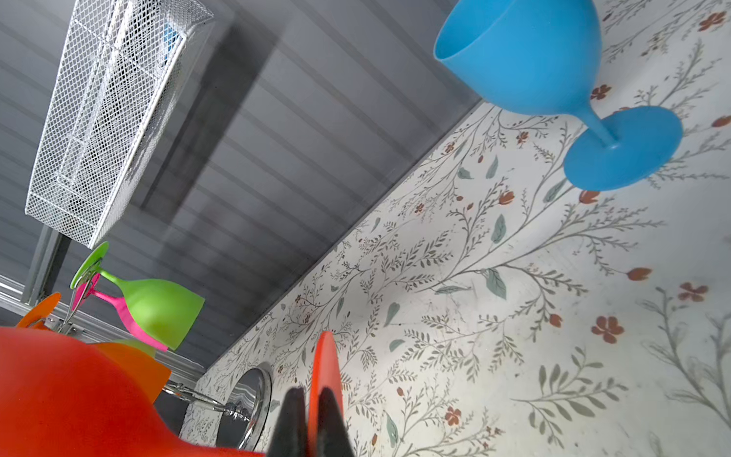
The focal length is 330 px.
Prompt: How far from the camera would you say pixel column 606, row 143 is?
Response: The depth is 303 mm.

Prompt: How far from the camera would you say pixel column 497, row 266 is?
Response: The depth is 333 mm.

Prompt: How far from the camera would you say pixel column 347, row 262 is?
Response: The depth is 554 mm.

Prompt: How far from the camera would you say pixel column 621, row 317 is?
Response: The depth is 244 mm.

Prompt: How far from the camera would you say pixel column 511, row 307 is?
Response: The depth is 302 mm.

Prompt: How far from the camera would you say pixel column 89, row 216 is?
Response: The depth is 438 mm.

